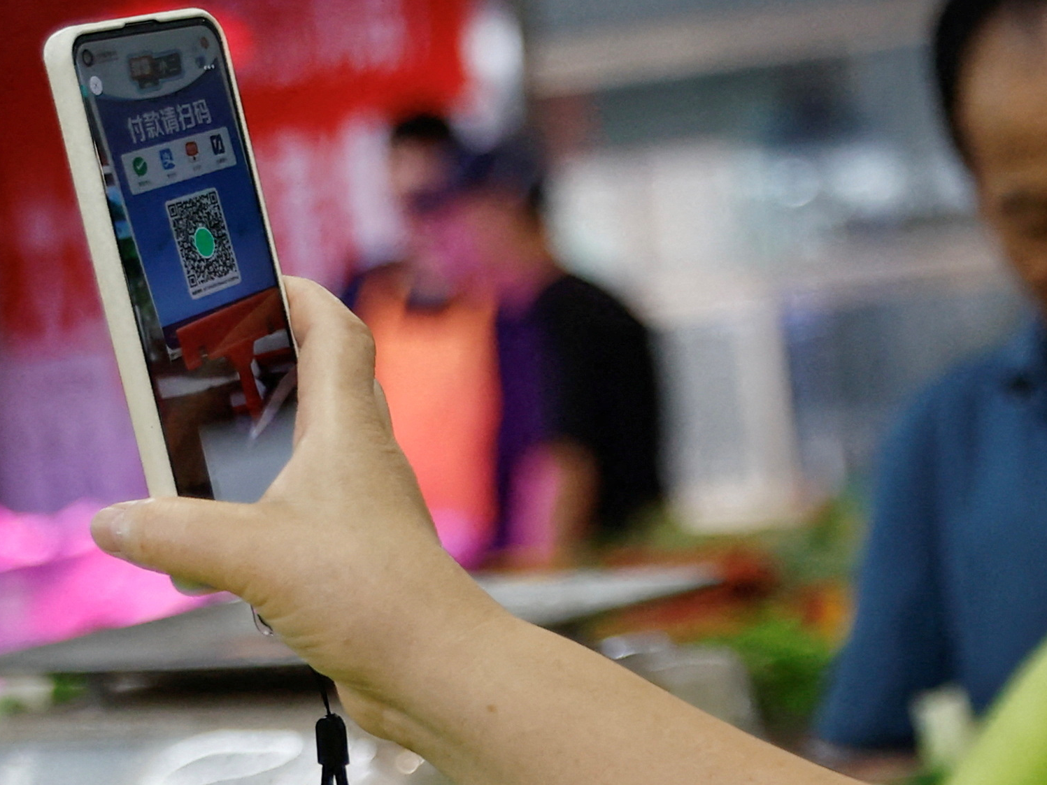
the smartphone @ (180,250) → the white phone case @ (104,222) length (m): 0.03
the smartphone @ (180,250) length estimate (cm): 15
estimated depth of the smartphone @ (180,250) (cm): 92
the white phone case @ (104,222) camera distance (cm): 90
